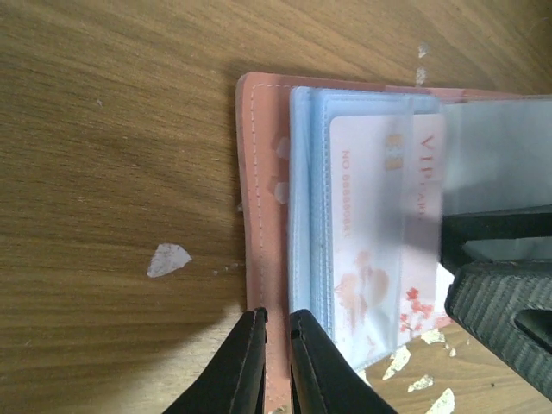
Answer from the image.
From where the picture was taken, point (98, 289) is about 8.3 centimeters away.
Of point (283, 285) and point (109, 172), nearest the camera position is point (109, 172).
The distance separating point (283, 285) and point (210, 176) is roughly 4.0 centimeters.
Relative to the camera, point (297, 209) sits at a depth of 9.9 centimeters.
From point (98, 289) to point (297, 209) it is 5.6 centimeters.
